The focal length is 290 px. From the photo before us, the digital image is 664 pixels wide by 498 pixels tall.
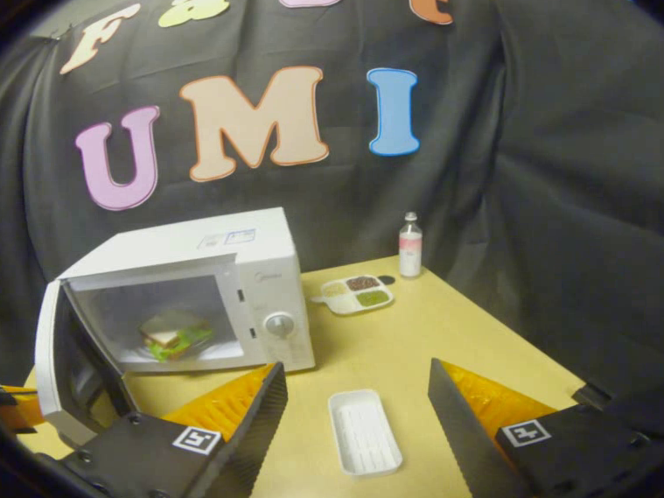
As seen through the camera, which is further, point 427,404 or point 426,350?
point 426,350

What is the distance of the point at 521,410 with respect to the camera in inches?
2.85

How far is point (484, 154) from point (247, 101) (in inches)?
29.31

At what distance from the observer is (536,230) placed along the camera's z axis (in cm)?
73.0

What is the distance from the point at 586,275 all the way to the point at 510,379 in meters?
0.525

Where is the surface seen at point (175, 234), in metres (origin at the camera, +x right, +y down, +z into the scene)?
(-0.302, -0.031, 0.483)

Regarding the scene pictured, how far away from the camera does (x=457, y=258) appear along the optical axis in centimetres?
98.2

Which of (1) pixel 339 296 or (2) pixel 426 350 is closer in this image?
(2) pixel 426 350

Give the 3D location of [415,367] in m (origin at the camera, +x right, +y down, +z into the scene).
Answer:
(0.142, 0.231, 0.433)

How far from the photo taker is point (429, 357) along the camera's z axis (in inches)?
17.70

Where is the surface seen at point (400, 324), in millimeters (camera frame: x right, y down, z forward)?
(140, 178, 557)

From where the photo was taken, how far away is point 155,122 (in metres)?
0.549

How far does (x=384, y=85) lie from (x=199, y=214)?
2.089 ft

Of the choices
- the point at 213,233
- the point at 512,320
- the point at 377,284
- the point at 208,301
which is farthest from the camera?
the point at 512,320

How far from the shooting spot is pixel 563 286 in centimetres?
66.2

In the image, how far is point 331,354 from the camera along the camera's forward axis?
0.489m

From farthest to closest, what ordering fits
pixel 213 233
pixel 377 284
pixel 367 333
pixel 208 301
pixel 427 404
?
pixel 377 284, pixel 208 301, pixel 367 333, pixel 213 233, pixel 427 404

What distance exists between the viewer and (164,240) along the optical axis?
45.5cm

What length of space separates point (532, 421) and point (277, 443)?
372mm

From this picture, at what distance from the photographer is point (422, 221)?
86.1 cm

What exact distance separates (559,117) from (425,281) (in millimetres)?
700

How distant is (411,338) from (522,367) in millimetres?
230
